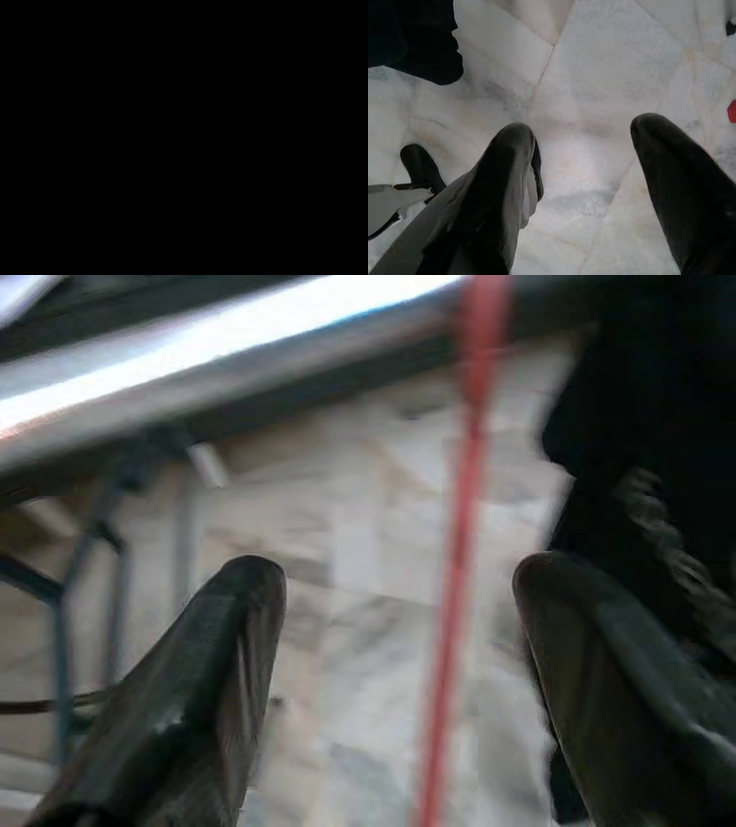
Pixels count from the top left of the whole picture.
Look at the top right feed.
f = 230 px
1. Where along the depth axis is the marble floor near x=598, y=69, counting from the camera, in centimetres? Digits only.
59.6
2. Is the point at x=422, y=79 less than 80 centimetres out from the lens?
yes
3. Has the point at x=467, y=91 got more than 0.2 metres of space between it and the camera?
yes
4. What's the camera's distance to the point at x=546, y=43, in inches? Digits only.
22.8
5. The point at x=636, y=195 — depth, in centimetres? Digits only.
64.9
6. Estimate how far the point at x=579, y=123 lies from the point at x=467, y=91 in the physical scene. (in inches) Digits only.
11.6
